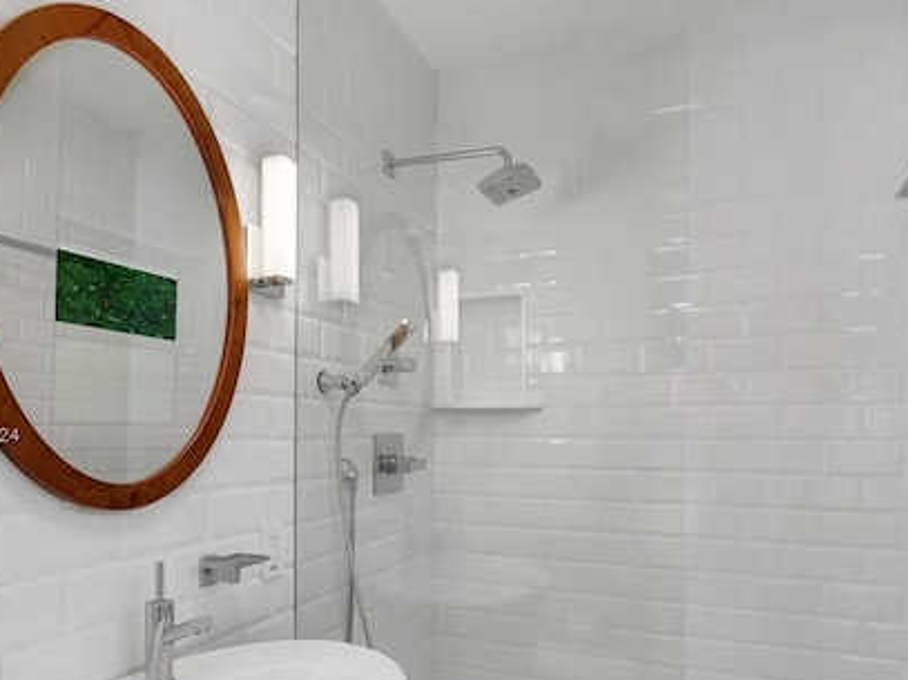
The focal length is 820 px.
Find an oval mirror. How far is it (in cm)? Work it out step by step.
Location: (88, 255)
Edges: (52, 5), (123, 504)
Size in pixels = √((123 - 52)² + (504 - 5)²) = 504 px
Actual size ≈ 77.7 cm
Depth = focal length · actual size / size in pixels = 820 · 77.7 / 504 = 126.4 cm
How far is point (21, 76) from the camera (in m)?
1.146
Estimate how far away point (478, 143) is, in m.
1.666
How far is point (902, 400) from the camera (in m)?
1.977
